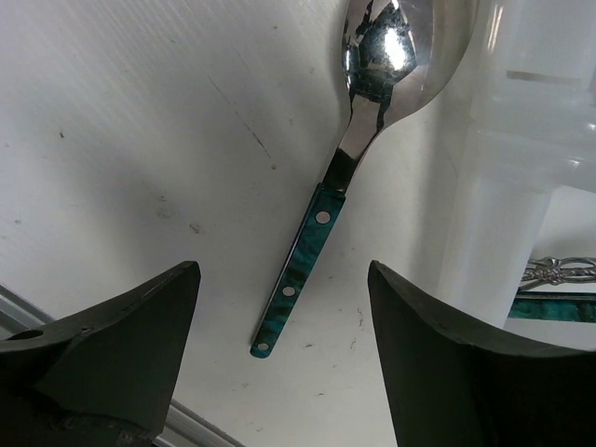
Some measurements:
Projected onto the approach axis, the distance from the fingertips to the green-handled silver spoon at (307, 252) comes to 1.6 cm.
Compared with the jaws, the tray at (503, 186) is off to the right.
Measured left/right from the fingertips, the green-handled silver spoon at (307, 252) sits 1.1 cm to the right.
